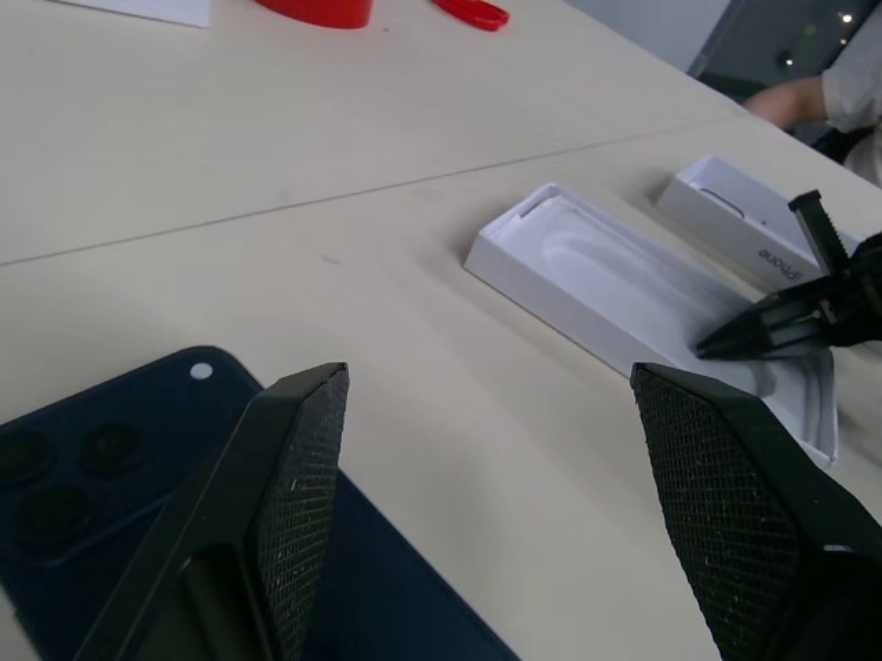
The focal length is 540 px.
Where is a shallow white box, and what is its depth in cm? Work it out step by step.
Position in the image: (601, 282)
Endpoints: (492, 223), (836, 420)
Size in pixels = sqrt((836 - 492)^2 + (420 - 223)^2) = 396 px
Real size: about 19.5 cm
Distance from the camera = focal length * real size / size in pixels = 540 * 19.5 / 396 = 26.6 cm
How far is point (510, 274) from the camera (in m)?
0.253
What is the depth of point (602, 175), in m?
0.405
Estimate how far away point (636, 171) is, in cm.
43.5
